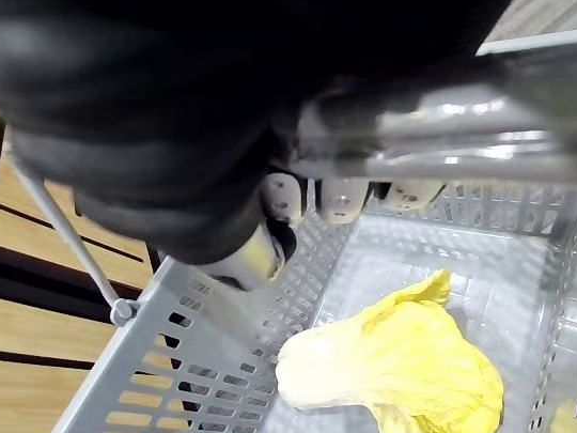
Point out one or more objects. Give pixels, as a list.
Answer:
- grey plastic basket [151,401]
- cabbage [398,373]

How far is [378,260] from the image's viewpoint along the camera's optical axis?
13.23 inches

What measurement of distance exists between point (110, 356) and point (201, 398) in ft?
0.24

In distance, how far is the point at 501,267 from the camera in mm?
276

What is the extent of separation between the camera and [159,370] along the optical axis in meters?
0.20

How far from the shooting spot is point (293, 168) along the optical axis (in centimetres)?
7.9

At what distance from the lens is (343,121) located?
0.07 m

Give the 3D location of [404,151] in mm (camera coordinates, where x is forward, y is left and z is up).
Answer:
(64, -23, 13)

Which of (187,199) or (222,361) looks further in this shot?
(222,361)

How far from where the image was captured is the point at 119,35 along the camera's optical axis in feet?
0.15

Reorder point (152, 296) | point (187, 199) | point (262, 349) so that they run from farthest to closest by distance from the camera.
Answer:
point (262, 349)
point (152, 296)
point (187, 199)

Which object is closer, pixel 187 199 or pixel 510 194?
pixel 187 199

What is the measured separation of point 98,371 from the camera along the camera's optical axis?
181 mm

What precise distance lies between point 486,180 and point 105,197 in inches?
2.90

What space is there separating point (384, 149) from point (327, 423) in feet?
0.98

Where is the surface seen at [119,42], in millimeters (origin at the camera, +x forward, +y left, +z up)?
(48, 25, 25)

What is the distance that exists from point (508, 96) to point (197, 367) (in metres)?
0.24

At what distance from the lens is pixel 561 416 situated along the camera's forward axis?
0.16 metres
